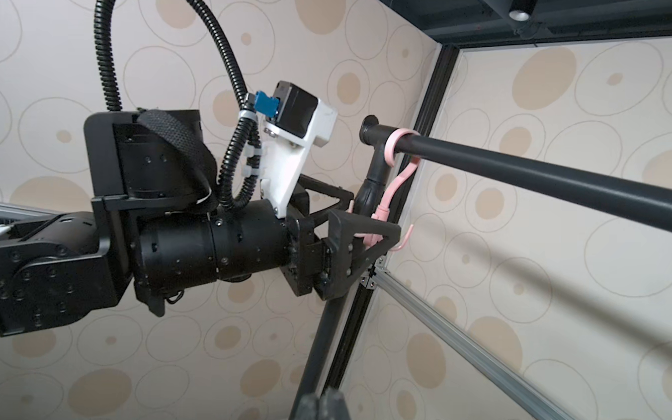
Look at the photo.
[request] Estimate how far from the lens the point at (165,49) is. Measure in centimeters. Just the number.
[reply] 51.0
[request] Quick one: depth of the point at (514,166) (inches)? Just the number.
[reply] 9.2
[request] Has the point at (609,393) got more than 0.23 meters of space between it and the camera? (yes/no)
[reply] Yes.
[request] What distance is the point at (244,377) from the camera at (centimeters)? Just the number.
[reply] 78.1
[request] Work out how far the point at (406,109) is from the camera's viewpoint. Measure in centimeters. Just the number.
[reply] 78.9
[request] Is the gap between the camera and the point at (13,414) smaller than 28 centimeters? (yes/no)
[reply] No.
